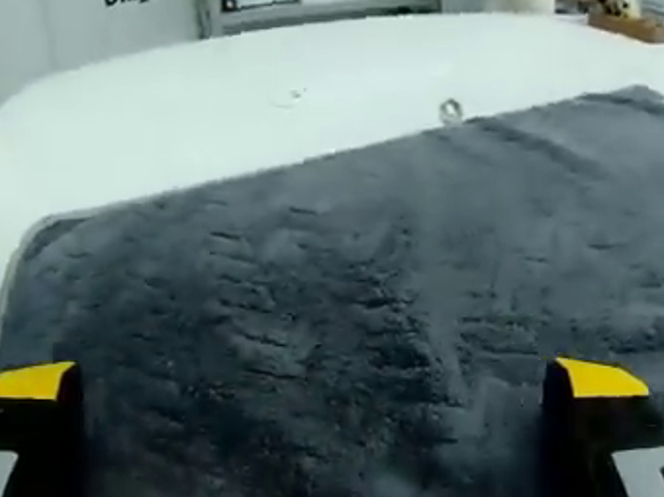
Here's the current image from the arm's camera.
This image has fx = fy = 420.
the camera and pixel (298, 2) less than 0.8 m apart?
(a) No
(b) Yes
a

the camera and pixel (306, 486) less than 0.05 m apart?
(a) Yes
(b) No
b

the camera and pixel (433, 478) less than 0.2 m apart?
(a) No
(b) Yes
b

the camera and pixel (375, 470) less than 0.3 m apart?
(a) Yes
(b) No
a

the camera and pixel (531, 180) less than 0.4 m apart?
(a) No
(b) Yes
b

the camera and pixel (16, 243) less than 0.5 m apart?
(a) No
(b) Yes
b

